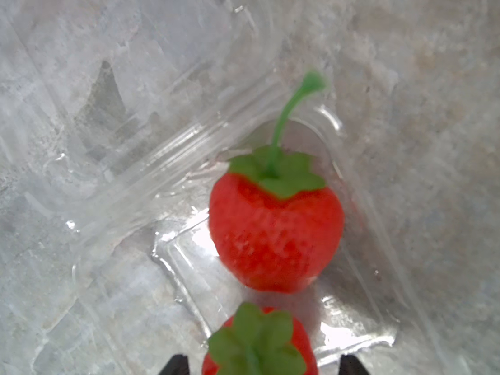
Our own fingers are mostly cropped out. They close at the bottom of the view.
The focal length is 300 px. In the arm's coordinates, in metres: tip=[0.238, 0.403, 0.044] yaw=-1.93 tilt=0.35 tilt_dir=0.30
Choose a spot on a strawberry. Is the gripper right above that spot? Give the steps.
Strawberry: pixel (259, 372)
Going straight down, the gripper lands at: (270, 371)
Error right in the image ≈ -0.002 m
Error up in the image ≈ 0.005 m
Image right, in the arm's axes = (cos(yaw), sin(yaw)) = (cos(-1.93), sin(-1.93)) = (-0.352, -0.936)
Image up, in the arm's axes = (-sin(yaw), cos(yaw)) = (0.936, -0.352)
Move = error right × image right + error up × image up = -0.002 × (-0.352, -0.936) + 0.005 × (0.936, -0.352) = (0.005, 0.000) m
Goal = tip + move = (0.238, 0.403) + (0.005, 0.000) = (0.243, 0.403) m
Distance to move = √(0.005² + 0.000²) = 0.005 m
Lined up (within 0.02 m)? 0.005 < 0.02, so yes
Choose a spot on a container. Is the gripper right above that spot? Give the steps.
Container: pixel (109, 36)
Going straight down, the gripper lands at: (270, 371)
Error right in the image ≈ -0.070 m
Error up in the image ≈ 0.102 m
Image right, in the arm's axes = (cos(yaw), sin(yaw)) = (cos(-1.93), sin(-1.93)) = (-0.352, -0.936)
Image up, in the arm's axes = (-sin(yaw), cos(yaw)) = (0.936, -0.352)
Move = error right × image right + error up × image up = -0.070 × (-0.352, -0.936) + 0.102 × (0.936, -0.352) = (0.120, 0.030) m
Goal = tip + move = (0.238, 0.403) + (0.120, 0.030) = (0.358, 0.433) m
Distance to move = √(0.120² + 0.030²) = 0.124 m
Lined up (within 0.02 m)? 0.124 ≥ 0.02, so no
